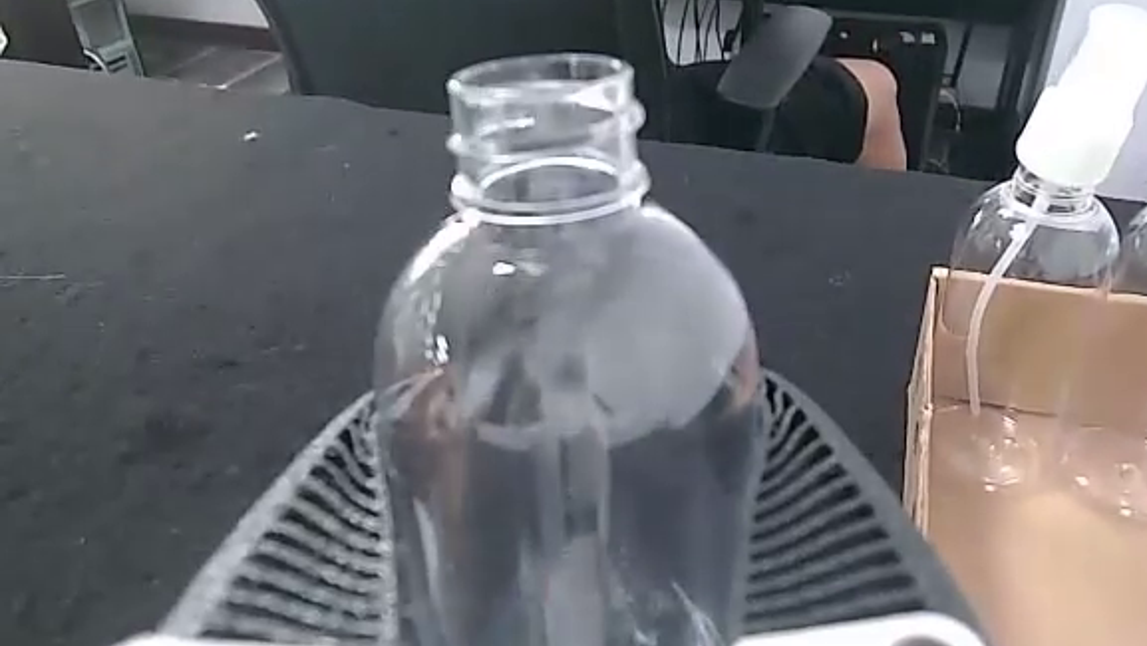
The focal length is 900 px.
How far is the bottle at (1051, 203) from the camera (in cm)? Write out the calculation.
True size ≈ 14.0 cm
Endpoints: (955, 462), (1124, 7)
Size in the image = sqrt((1124 - 955)^2 + (462 - 7)^2) = 485 px
Distance = focal length * true size / size in the image = 900 * 14.0 / 485 = 26.0 cm
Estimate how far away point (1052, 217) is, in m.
0.250
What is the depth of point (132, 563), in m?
0.260
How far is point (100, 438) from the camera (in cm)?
30.0
